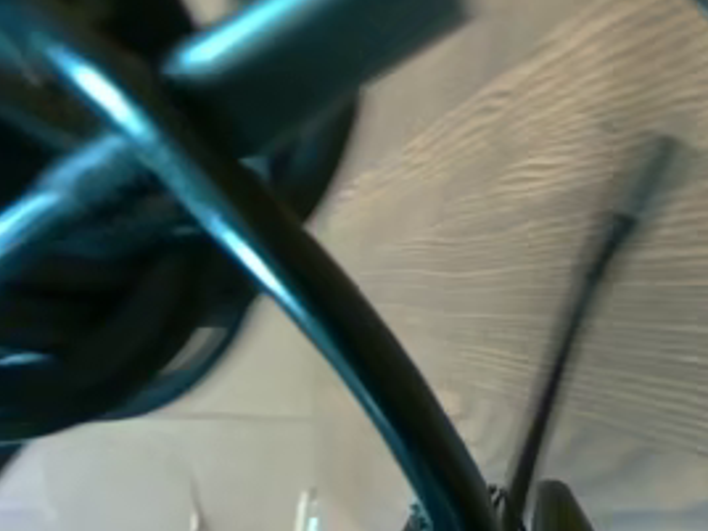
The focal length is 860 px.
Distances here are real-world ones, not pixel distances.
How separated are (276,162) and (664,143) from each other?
176 millimetres

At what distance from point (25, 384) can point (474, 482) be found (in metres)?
0.072

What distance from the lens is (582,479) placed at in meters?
0.311

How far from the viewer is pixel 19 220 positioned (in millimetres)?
116

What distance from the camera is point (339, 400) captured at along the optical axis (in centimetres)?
79.0

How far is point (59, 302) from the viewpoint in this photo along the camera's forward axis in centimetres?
12.8

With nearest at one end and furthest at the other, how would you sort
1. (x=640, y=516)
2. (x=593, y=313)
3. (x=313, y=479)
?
(x=640, y=516), (x=593, y=313), (x=313, y=479)

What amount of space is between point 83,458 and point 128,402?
0.763m

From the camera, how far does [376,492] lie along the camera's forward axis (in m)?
0.636

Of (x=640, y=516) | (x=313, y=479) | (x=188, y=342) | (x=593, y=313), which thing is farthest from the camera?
(x=313, y=479)

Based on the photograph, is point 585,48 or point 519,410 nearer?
point 585,48

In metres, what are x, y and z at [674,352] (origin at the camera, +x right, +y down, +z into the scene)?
(0.098, 0.027, 0.253)

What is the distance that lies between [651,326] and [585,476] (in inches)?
2.88

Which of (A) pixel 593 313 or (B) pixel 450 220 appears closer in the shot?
(A) pixel 593 313

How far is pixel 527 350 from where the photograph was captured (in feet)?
1.219

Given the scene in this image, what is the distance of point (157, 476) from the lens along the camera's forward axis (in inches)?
33.81

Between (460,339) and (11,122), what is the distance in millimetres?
332

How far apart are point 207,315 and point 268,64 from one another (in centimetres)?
4.3

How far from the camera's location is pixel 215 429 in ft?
2.868

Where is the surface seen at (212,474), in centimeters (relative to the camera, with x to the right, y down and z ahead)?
(-12.8, 19.7, 87.0)

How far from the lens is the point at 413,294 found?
560 millimetres

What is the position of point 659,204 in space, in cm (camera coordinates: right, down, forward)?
(9.9, -1.9, 26.7)

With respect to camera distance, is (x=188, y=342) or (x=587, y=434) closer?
(x=188, y=342)
